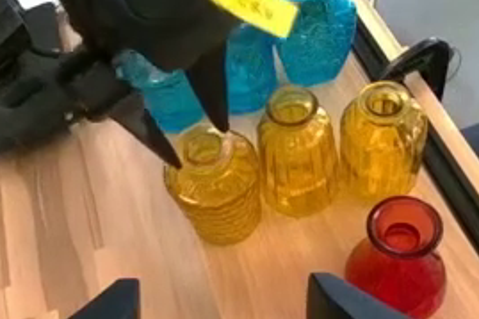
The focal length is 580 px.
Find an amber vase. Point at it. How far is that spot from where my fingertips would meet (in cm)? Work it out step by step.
Where the fingertips would meet: pixel (227, 300), depth ~ 10.9 cm
Amber vase: pixel (381, 120), depth ~ 40.0 cm
Ahead = object depth - fingertip depth = 40.0 - 10.9 = 29.1 cm
Right of the fingertips ~ 13.5 cm
Down from the fingertips ~ -7.5 cm
Straight-line distance = sqrt(ahead**2 + right**2 + down**2) = sqrt(29.1**2 + 13.5**2 + (-7.5)**2) = 32.9 cm
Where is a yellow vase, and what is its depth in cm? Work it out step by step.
Location: (294, 129)
Edges: (261, 154), (336, 147)
Apparent span = sqrt((336 - 261)**2 + (154 - 147)**2) = 75 px
Real span ~ 5.6 cm
Distance from the camera = focal length * real span / apparent span = 580 * 5.6 / 75 = 43.3 cm
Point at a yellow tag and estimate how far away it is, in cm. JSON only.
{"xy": [267, 11], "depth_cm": 26.8}
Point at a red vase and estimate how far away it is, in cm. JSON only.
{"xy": [394, 269], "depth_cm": 36.9}
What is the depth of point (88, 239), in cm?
57.2
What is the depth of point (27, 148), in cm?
65.3
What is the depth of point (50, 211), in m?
0.60
